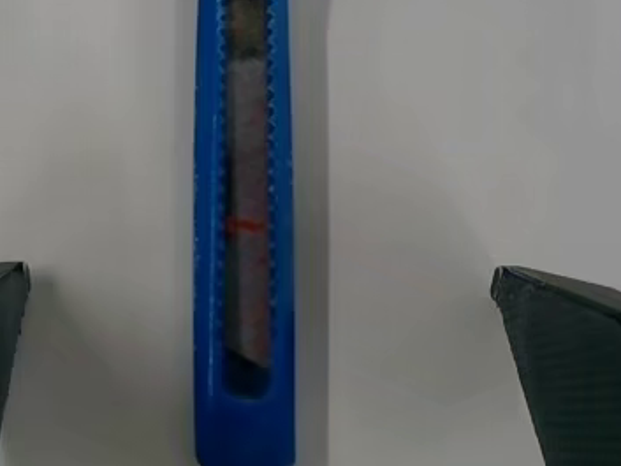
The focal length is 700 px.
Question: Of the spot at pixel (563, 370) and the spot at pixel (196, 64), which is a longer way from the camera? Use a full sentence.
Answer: Of the spot at pixel (563, 370) and the spot at pixel (196, 64), the one farther from the camera is the spot at pixel (196, 64).

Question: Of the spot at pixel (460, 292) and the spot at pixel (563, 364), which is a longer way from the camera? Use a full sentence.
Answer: Of the spot at pixel (460, 292) and the spot at pixel (563, 364), the one farther from the camera is the spot at pixel (460, 292).

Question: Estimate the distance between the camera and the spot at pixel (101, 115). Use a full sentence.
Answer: The camera is separated from the spot at pixel (101, 115) by 11.1 centimeters.

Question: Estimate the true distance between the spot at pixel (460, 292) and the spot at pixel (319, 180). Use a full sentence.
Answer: A string stretched from the spot at pixel (460, 292) to the spot at pixel (319, 180) would measure 2.9 centimeters.

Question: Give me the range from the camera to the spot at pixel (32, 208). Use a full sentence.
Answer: Relative to the camera, the spot at pixel (32, 208) sits at a depth of 10.6 centimeters.

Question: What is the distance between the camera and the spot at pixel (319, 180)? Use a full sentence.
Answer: From the viewpoint of this photo, the spot at pixel (319, 180) is 11.3 centimeters away.

